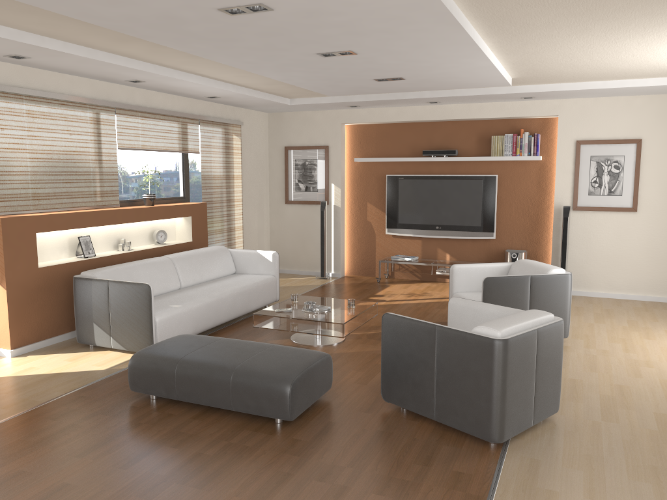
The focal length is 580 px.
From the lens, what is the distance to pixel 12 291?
4972mm

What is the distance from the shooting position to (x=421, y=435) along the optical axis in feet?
11.5

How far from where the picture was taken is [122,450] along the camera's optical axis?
3.30 metres

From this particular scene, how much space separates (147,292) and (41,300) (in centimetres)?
117

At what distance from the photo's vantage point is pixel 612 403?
13.1ft

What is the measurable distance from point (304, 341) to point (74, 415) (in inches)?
86.0

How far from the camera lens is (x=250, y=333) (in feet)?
18.8

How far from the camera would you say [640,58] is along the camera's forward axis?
5174 mm

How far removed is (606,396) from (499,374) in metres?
1.40

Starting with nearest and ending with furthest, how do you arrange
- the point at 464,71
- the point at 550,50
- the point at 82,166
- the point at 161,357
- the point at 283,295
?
the point at 161,357 < the point at 550,50 < the point at 464,71 < the point at 82,166 < the point at 283,295

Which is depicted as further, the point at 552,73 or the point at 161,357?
the point at 552,73

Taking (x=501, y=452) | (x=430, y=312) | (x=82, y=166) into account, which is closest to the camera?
(x=501, y=452)

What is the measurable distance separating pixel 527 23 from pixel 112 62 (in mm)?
3375

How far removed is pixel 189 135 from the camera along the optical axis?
720cm

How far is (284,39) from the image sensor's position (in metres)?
4.07

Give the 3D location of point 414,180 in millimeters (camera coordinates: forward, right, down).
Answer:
(8359, 1173, -1004)

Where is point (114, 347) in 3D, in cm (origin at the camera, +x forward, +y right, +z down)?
(506, -191, 85)

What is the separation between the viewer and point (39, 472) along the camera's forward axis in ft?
10.1

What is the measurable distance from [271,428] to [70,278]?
300 centimetres

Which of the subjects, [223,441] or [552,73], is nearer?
[223,441]

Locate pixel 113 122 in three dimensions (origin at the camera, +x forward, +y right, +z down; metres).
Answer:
(6.03, -2.30, -1.33)

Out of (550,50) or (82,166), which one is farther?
(82,166)

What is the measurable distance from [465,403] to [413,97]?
479 centimetres
